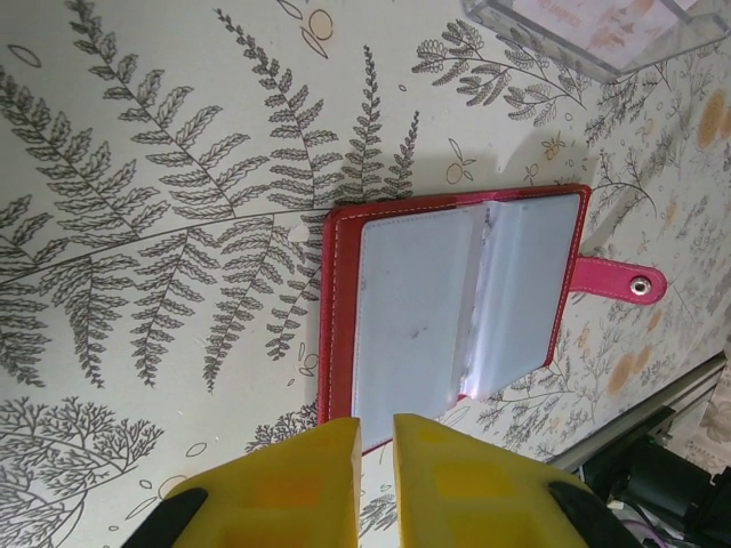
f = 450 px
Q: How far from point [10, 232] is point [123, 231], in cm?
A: 2.1cm
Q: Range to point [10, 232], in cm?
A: 9.3cm
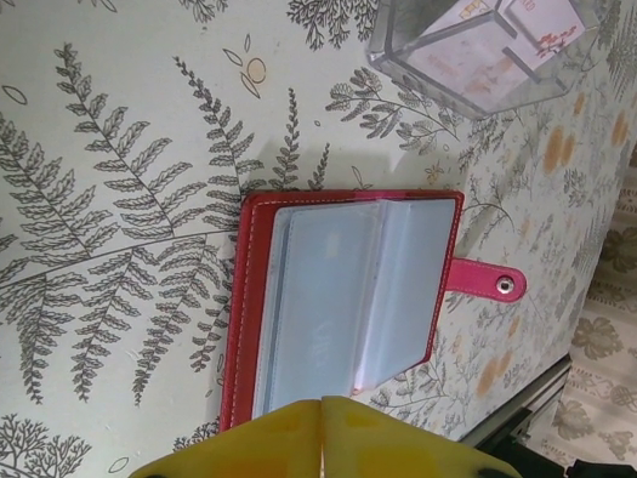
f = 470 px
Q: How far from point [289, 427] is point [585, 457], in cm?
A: 84.3cm
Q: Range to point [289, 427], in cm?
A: 7.7cm
